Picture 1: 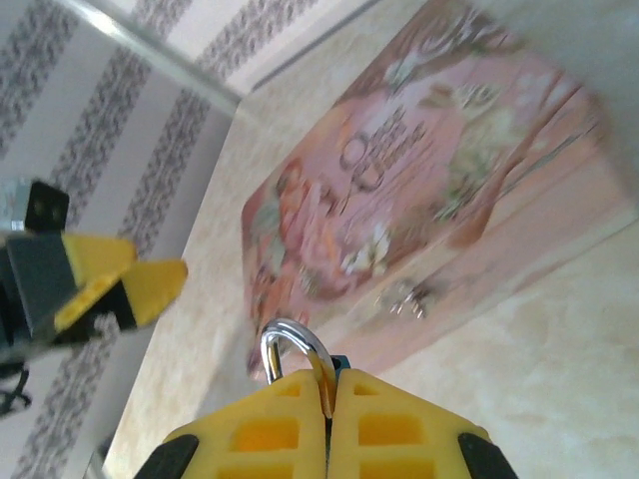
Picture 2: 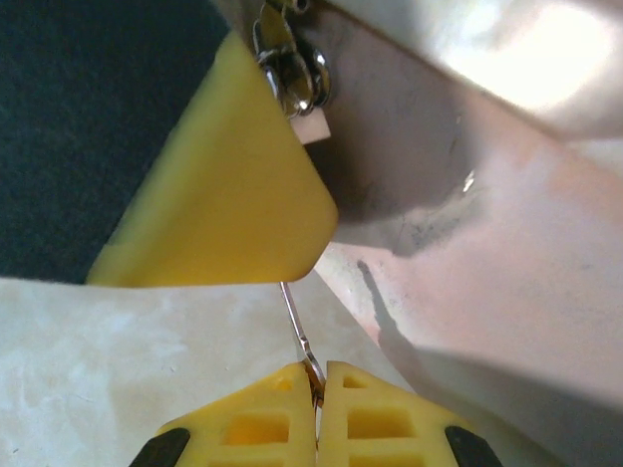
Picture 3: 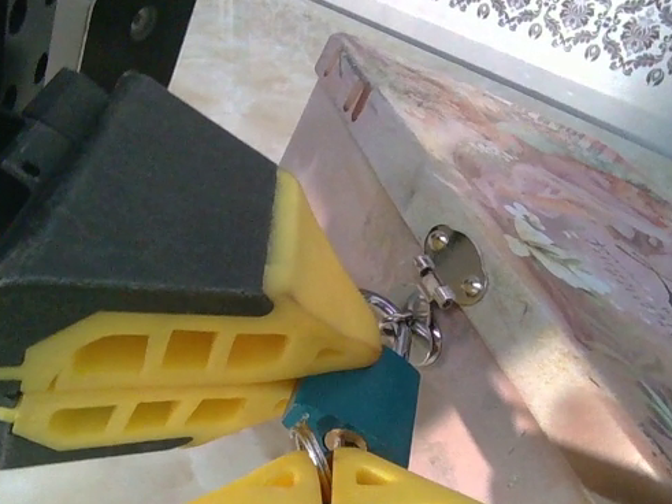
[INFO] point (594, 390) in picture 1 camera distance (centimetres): 18.8
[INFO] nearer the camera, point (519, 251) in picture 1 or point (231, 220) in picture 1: point (519, 251) in picture 1
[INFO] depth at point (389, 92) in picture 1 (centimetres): 26.2
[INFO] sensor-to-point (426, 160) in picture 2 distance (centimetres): 6.7
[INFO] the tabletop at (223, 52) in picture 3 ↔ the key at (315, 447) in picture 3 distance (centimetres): 48.4
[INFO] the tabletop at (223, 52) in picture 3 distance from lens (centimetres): 50.9
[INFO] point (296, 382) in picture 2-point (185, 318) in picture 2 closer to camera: point (296, 382) in picture 2
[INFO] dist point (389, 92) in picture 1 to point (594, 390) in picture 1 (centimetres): 20.7
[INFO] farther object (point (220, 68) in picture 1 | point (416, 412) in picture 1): point (220, 68) in picture 1
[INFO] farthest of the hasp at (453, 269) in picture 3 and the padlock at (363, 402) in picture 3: hasp
